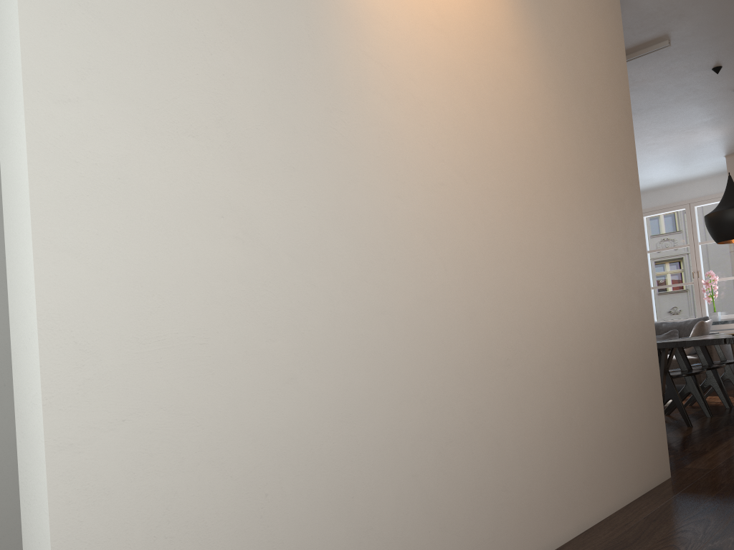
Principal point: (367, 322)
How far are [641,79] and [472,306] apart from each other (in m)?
4.00

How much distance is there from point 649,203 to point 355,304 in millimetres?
8698

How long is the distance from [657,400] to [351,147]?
7.80 feet

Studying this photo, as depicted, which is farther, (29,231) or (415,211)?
(415,211)

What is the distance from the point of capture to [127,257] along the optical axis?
4.05 ft

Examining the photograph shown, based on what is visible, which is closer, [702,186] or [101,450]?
[101,450]

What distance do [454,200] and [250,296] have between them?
92 cm

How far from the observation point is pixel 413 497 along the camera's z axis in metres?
1.79

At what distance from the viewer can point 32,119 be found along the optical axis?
1.13m

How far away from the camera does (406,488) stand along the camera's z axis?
5.83 feet

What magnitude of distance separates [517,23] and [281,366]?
6.09 ft

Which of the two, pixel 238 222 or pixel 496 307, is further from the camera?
pixel 496 307

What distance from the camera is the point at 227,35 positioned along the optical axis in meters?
1.47

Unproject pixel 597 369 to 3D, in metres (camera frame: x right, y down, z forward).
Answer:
(1.01, 0.21, 2.79)

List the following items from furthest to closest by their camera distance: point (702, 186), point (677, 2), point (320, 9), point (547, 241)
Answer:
point (702, 186) > point (677, 2) > point (547, 241) > point (320, 9)

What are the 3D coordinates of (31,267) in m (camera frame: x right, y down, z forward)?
(-0.59, -0.10, 1.11)

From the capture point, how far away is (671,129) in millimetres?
6464

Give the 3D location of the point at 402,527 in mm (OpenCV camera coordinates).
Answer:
(98, 565, 1747)

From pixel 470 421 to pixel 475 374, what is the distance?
0.51 ft

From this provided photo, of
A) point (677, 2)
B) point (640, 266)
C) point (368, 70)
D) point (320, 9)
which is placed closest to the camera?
point (320, 9)

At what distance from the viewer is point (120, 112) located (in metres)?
1.25

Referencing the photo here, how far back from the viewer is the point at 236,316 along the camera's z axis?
141cm

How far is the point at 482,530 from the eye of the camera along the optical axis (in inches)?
79.7
